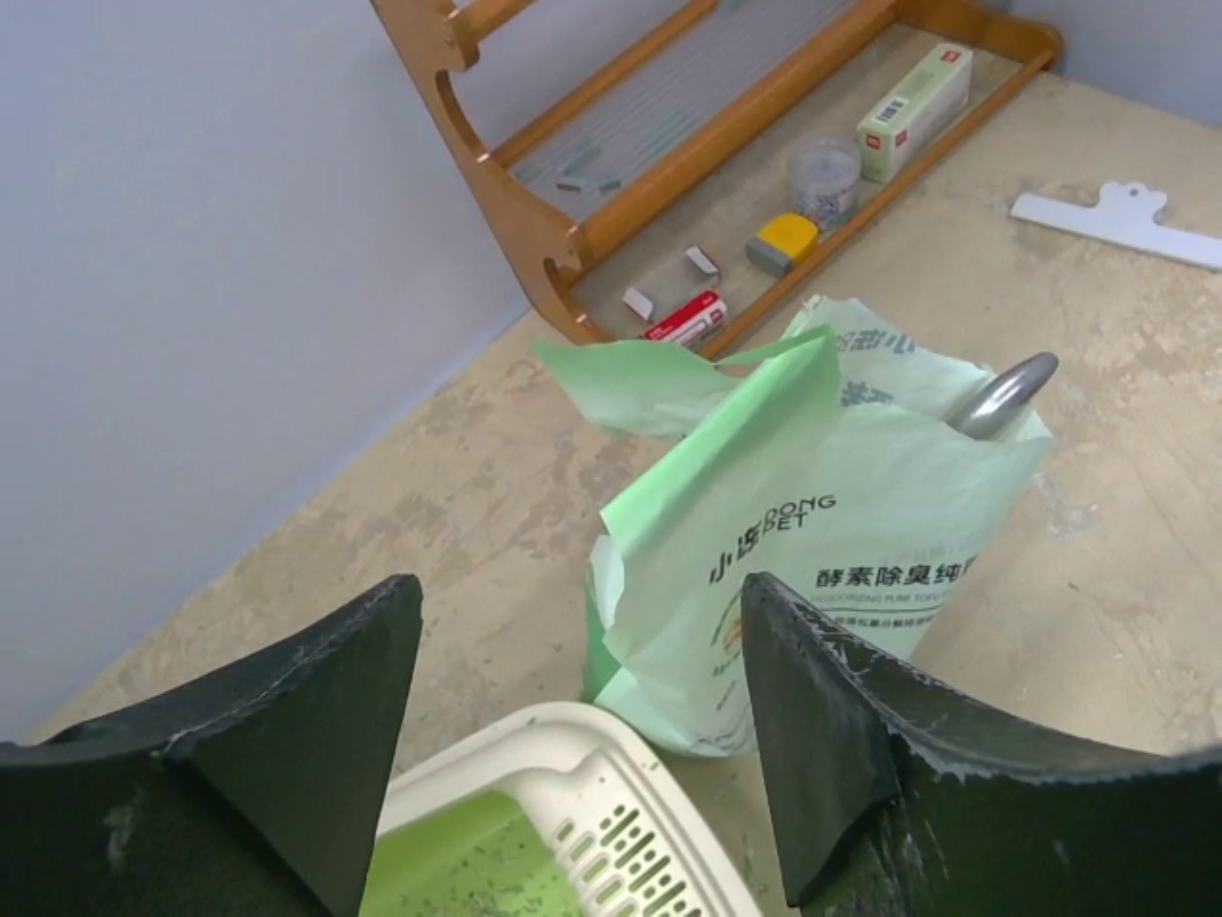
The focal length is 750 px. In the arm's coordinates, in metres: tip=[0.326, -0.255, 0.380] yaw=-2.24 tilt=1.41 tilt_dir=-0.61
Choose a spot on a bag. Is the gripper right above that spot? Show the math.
Bag: at (816, 469)
Going straight down, the gripper lands at: (775, 819)
Gap right in the picture ≈ 0.052 m
Gap up in the picture ≈ 0.094 m
Picture right, in the arm's axes = (cos(yaw), sin(yaw)) = (cos(-2.24), sin(-2.24)) = (-0.620, -0.784)
Picture up, in the arm's axes = (-sin(yaw), cos(yaw)) = (0.784, -0.620)
Move = gap right × picture right + gap up × picture up = 0.052 × (-0.620, -0.784) + 0.094 × (0.784, -0.620) = (0.041, -0.099) m
Target = tip + move = (0.326, -0.255) + (0.041, -0.099) = (0.367, -0.354) m
Distance to move = √(0.041² + (-0.099)²) = 0.107 m
Lined up (within 0.02 m)? 0.107 ≥ 0.02, so no
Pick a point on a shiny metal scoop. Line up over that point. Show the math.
Shiny metal scoop: at (995, 405)
Going straight down, the gripper lands at: (775, 819)
Gap right in the picture ≈ 0.137 m
Gap up in the picture ≈ 0.148 m
Picture right, in the arm's axes = (cos(yaw), sin(yaw)) = (cos(-2.24), sin(-2.24)) = (-0.620, -0.784)
Picture up, in the arm's axes = (-sin(yaw), cos(yaw)) = (0.784, -0.620)
Move = gap right × picture right + gap up × picture up = 0.137 × (-0.620, -0.784) + 0.148 × (0.784, -0.620) = (0.031, -0.199) m
Target = tip + move = (0.326, -0.255) + (0.031, -0.199) = (0.357, -0.454) m
Distance to move = √(0.031² + (-0.199)²) = 0.201 m
Lined up before moving (within 0.02 m)? 0.201 ≥ 0.02, so no
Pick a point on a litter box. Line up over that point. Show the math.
Litter box: at (554, 816)
Going straight down, the gripper lands at: (775, 819)
Gap right in the picture ≈ -0.107 m
Gap up in the picture ≈ -0.005 m
Picture right, in the arm's axes = (cos(yaw), sin(yaw)) = (cos(-2.24), sin(-2.24)) = (-0.620, -0.784)
Picture up, in the arm's axes = (-sin(yaw), cos(yaw)) = (0.784, -0.620)
Move = gap right × picture right + gap up × picture up = -0.107 × (-0.620, -0.784) + (-0.005) × (0.784, -0.620) = (0.062, 0.087) m
Target = tip + move = (0.326, -0.255) + (0.062, 0.087) = (0.388, -0.168) m
Distance to move = √(0.062² + 0.087²) = 0.107 m
Lined up before moving (within 0.02 m)? 0.107 ≥ 0.02, so no
